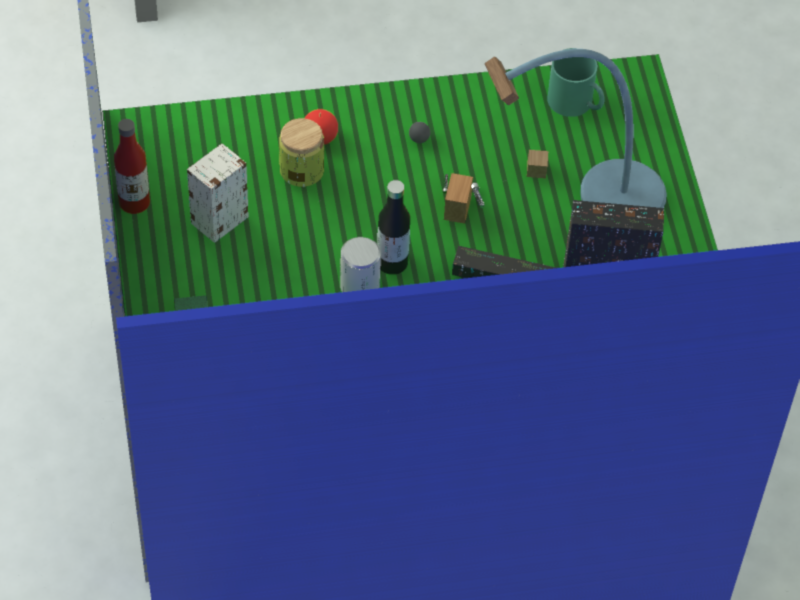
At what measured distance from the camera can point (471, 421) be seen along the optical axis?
3.885 metres

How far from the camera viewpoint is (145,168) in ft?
14.049

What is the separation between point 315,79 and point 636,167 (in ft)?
4.359

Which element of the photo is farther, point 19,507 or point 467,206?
point 19,507

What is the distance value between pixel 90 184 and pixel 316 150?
45.38 inches

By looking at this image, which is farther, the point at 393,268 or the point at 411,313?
the point at 393,268

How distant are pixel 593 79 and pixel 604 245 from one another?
45.6 centimetres

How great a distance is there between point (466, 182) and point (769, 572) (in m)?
1.126

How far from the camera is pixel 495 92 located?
179.90 inches

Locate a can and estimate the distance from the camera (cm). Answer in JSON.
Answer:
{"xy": [360, 265], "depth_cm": 416.9}

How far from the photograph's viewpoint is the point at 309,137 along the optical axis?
4337mm

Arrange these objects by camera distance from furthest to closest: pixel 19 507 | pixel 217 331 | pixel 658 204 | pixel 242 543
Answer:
pixel 19 507, pixel 658 204, pixel 242 543, pixel 217 331

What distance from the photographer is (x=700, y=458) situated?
411.6 centimetres

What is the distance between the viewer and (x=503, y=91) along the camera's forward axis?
13.049ft

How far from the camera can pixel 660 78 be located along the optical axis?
4605 mm

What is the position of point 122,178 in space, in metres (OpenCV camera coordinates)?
(-0.526, -0.230, 4.278)

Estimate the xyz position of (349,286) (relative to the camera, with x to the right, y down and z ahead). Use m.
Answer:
(-0.094, -0.025, 4.224)

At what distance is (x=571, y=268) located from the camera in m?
3.590

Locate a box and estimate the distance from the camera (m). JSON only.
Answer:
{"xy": [612, 233], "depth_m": 4.138}
